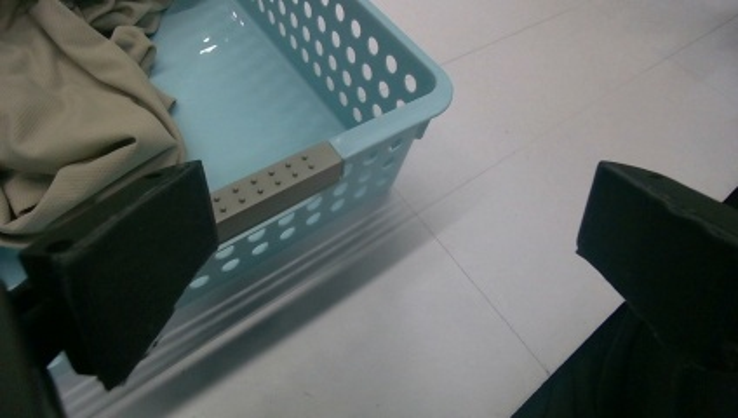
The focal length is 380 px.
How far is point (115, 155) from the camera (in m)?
0.161
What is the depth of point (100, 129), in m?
0.165
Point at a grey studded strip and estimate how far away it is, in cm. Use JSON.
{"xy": [279, 183], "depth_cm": 12.4}
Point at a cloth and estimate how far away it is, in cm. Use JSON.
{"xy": [70, 112], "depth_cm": 18.6}
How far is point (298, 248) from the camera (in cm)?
20.4
